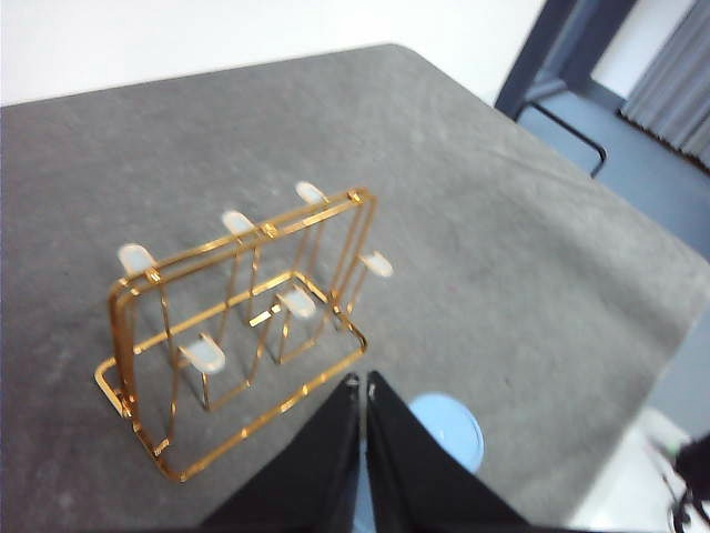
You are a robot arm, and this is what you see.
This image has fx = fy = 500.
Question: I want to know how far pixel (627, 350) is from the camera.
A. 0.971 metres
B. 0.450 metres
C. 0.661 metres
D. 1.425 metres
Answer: C

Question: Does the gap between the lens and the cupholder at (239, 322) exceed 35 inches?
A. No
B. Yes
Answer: A

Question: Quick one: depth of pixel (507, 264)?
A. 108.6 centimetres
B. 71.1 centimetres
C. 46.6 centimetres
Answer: B

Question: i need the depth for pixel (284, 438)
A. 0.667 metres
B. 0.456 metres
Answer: B

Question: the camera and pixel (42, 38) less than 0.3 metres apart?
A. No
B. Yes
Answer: A

